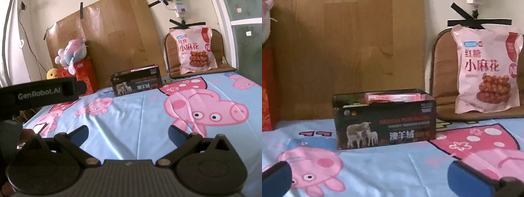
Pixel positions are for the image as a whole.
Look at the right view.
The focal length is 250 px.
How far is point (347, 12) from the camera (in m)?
0.609
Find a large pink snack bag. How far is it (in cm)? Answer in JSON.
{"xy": [487, 73], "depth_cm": 59.0}
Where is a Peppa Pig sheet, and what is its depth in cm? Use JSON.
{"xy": [400, 187], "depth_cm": 34.9}
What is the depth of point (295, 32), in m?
0.616
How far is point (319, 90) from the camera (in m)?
0.670
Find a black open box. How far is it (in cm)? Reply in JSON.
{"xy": [384, 122], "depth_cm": 46.5}
